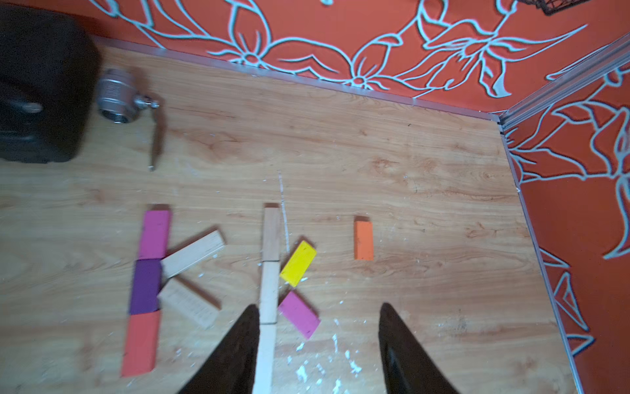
Which side of the orange block at x=364, y=238 would I tap, left or right as seen in the image, to move it closer to the matte purple block at x=147, y=273? -> right
If this image were rotated 180 degrees, which side of the orange block at x=364, y=238 would the gripper be on, left or right? -> right
To get rid of the matte purple block at x=147, y=273 with a single half-width crop, which side should I cut away, left or right? -> left
